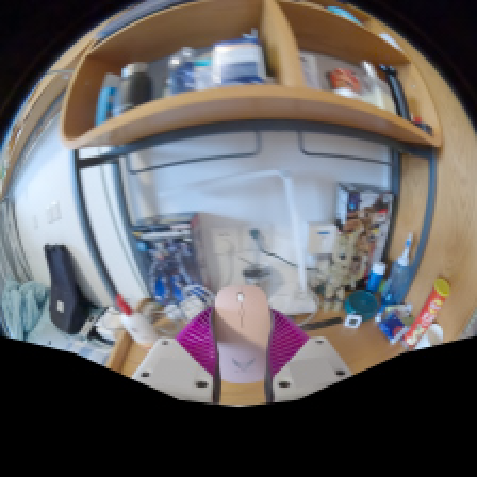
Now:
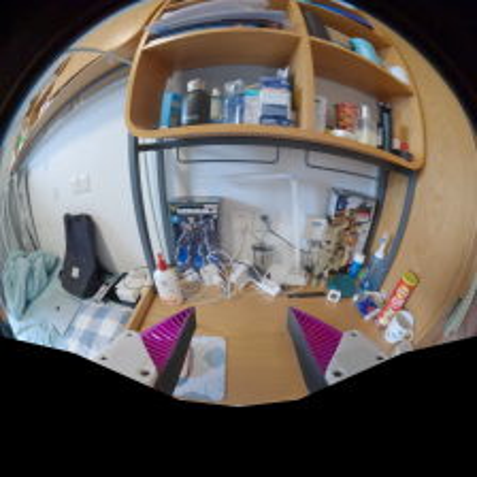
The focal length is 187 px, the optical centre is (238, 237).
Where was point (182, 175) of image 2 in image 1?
[146, 191]
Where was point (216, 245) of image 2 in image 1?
[195, 275]
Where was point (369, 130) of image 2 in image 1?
[382, 93]
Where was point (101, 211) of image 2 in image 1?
[75, 241]
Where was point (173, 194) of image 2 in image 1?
[138, 216]
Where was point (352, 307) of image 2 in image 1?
[375, 331]
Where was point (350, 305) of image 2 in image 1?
[372, 328]
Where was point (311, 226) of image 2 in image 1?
[317, 237]
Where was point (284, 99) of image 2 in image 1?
[250, 54]
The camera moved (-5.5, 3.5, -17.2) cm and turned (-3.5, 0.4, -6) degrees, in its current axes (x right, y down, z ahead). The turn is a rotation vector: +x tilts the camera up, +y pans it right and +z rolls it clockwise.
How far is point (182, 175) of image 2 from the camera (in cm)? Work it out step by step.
In image 1: (146, 191)
Lens distortion: too large to triangulate
Depth ≈ 67.9 cm
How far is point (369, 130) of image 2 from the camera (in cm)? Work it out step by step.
In image 1: (382, 93)
Lens distortion: too large to triangulate
Depth ≈ 31.2 cm
